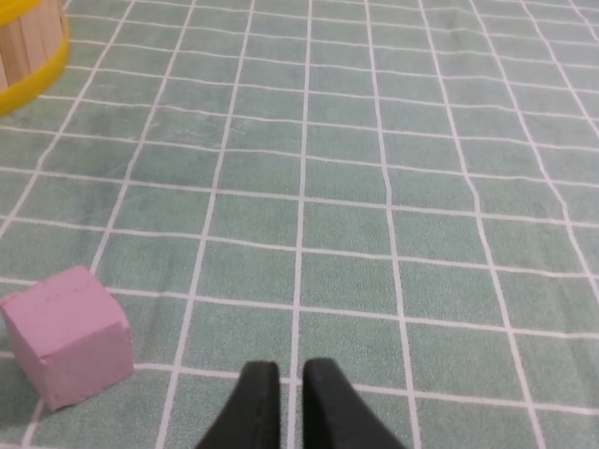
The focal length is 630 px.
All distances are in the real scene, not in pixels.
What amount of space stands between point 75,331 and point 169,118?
214 millimetres

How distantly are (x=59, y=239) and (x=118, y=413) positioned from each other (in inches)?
4.31

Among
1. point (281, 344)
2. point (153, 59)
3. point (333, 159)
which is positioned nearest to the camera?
point (281, 344)

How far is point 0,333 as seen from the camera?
26.6cm

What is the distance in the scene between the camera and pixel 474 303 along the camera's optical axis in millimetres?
311

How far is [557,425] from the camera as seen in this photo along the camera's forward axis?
26.2 centimetres

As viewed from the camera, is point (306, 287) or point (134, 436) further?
point (306, 287)

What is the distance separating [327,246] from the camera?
0.331 meters

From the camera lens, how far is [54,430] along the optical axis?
0.772 ft

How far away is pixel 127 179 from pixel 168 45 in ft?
0.572

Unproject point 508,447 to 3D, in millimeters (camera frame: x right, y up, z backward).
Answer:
(82, -88, -252)

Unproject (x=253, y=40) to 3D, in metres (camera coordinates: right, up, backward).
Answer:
(-0.037, 0.147, -0.509)

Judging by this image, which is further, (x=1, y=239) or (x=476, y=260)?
(x=476, y=260)

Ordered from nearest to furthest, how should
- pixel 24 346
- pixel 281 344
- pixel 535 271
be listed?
1. pixel 24 346
2. pixel 281 344
3. pixel 535 271

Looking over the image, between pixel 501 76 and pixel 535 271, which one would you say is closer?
pixel 535 271

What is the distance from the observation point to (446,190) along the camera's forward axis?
378mm

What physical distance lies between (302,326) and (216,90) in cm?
22.0

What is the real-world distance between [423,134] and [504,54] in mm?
151

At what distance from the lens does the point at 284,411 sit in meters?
0.252

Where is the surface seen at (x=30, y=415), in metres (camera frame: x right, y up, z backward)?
(-0.104, -0.074, -0.239)

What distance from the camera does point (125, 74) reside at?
449 millimetres

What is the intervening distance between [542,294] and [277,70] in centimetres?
25.5

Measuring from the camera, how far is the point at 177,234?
326 mm
